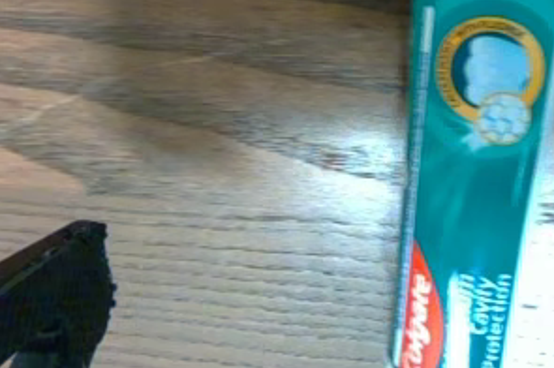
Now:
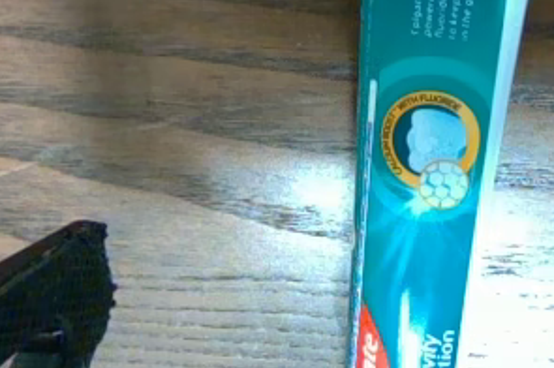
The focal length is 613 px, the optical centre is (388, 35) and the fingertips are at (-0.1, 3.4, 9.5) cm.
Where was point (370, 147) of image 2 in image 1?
[425, 79]
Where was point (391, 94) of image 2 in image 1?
[449, 21]
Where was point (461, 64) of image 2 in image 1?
out of view
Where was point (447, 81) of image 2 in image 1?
[511, 6]
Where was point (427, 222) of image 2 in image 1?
[485, 159]
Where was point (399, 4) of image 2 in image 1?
out of view
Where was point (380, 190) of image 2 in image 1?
[435, 124]
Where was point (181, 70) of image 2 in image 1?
[226, 1]
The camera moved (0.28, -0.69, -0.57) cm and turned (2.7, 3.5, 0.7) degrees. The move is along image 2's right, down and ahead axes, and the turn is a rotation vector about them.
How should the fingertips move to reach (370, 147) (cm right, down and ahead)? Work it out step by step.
Match in image 1: (425, 79)
Lens distortion: small
Corrected for the turn = (425, 79) rotated by (-2.7, -3.5, -0.7) degrees = (388, 108)
Shift in y = 108 - 147 = -39 px
Pixels from centre = 108 - 35 = 73 px
Depth = (focal length * move down - pixels from centre * move ahead) / shift = (613 * (-0.69) - 73 * (-0.57)) / (-39) = (-422.97 - (-41.61)) / (-39) = -381.36 / (-39) = 9.8 cm
Right of the camera = (x - centre x) * depth / focal length = (370 - 388) * 9.8 / 613 = -0.3 cm
Down from the camera = (y - centre y) * depth / focal length = (147 - 35) * 9.8 / 613 = 1.8 cm
From the fingertips = (right, down, depth) - fingertips = (-0.3, 1.8, 9.8) - (-0.1, 3.4, 9.5) = (-0.2, -1.6, 0.3) cm
Is that point where the fingertips would close? maybe
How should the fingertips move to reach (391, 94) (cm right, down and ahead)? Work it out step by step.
Match in image 1: (449, 21)
Lens distortion: small
Corrected for the turn = (449, 21) rotated by (-2.7, -3.5, -0.7) degrees = (411, 49)
Shift in y = 49 - 94 = -45 px
Pixels from centre = 49 - 35 = 14 px
Depth = (focal length * move down - pixels from centre * move ahead) / shift = (613 * (-0.69) - 14 * (-0.57)) / (-45) = (-422.97 - (-7.98)) / (-45) = -414.99 / (-45) = 9.2 cm
Right of the camera = (x - centre x) * depth / focal length = (391 - 388) * 9.2 / 613 = 0.0 cm
Down from the camera = (y - centre y) * depth / focal length = (94 - 35) * 9.2 / 613 = 0.9 cm
From the fingertips = (right, down, depth) - fingertips = (0.0, 0.9, 9.2) - (-0.1, 3.4, 9.5) = (0.1, -2.5, -0.3) cm
Is that point where the fingertips would close? no
